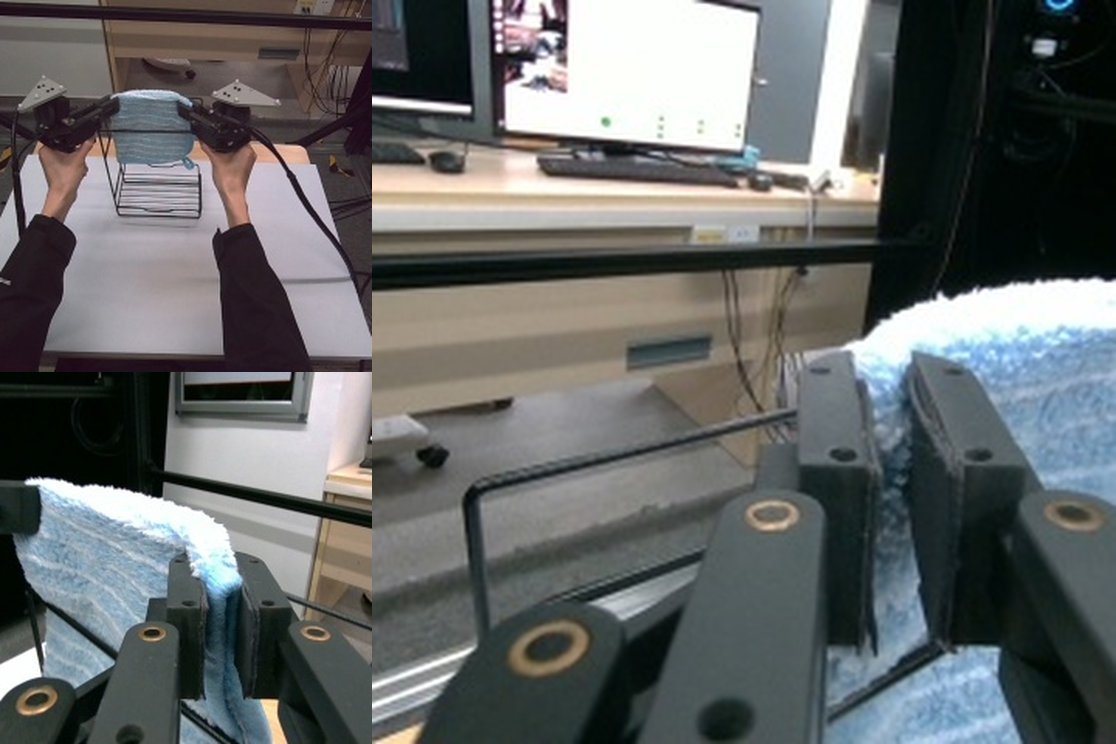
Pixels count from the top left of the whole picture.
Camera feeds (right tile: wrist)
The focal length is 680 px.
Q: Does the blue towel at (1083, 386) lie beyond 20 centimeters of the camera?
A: No
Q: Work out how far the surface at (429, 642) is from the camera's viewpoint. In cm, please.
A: 125.3 centimeters
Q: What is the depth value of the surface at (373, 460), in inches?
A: 68.4 inches
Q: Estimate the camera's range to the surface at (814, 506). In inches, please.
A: 2.9 inches
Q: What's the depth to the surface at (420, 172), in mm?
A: 1308 millimeters
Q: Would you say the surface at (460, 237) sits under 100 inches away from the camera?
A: Yes
